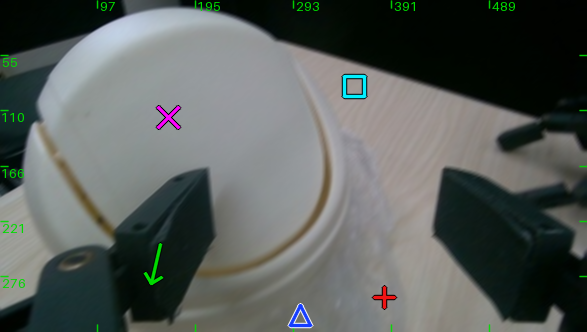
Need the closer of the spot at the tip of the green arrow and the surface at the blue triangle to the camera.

The spot at the tip of the green arrow.

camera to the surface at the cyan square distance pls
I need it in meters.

0.43 meters.

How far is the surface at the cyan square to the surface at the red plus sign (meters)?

0.30 meters.

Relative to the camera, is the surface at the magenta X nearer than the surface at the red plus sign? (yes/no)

Yes.

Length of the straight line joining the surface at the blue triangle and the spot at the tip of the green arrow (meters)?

0.18 meters.

